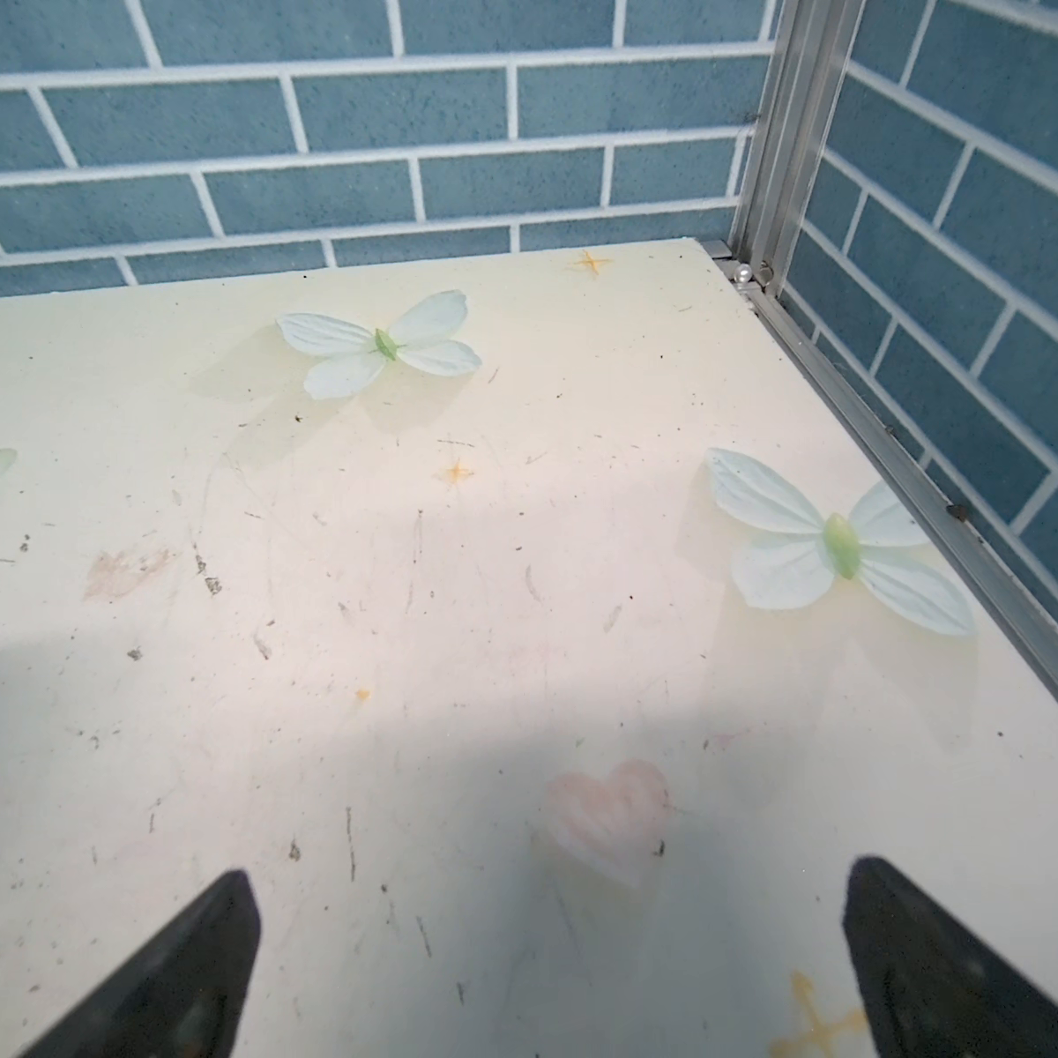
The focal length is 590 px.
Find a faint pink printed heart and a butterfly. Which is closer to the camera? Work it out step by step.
Faint pink printed heart: pixel (610, 815), depth ≈ 17.3 cm
Butterfly: pixel (837, 551), depth ≈ 23.8 cm
Depths: 17.3 < 23.8
Closer: faint pink printed heart
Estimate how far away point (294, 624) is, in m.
0.211
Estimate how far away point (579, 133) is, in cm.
36.2
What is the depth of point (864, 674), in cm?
20.5
